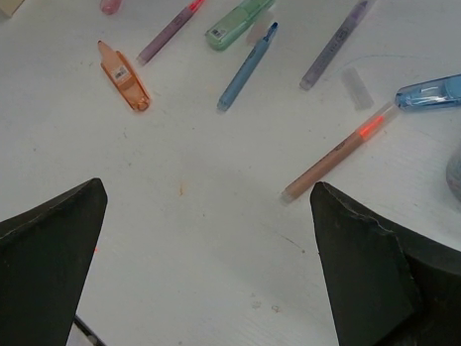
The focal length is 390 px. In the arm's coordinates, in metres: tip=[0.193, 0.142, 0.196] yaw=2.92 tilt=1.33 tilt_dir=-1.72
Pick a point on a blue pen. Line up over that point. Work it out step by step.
Blue pen: at (238, 82)
Spot straight below the gripper: (282, 258)
Offset right in the image ~ -0.032 m
Offset up in the image ~ 0.164 m
Image right, in the arm's axes = (cos(yaw), sin(yaw)) = (cos(2.92), sin(2.92)) = (-0.976, 0.220)
Image up, in the arm's axes = (-sin(yaw), cos(yaw)) = (-0.220, -0.976)
Move = offset right * image right + offset up * image up = -0.032 * (-0.976, 0.220) + 0.164 * (-0.220, -0.976) = (-0.005, -0.167) m
Target = tip + move = (0.193, 0.142) + (-0.005, -0.167) = (0.188, -0.025) m
Length of the move = sqrt((-0.005)**2 + (-0.167)**2) = 0.167 m
Lined up to begin with (within 0.02 m)? 0.167 >= 0.02, so no
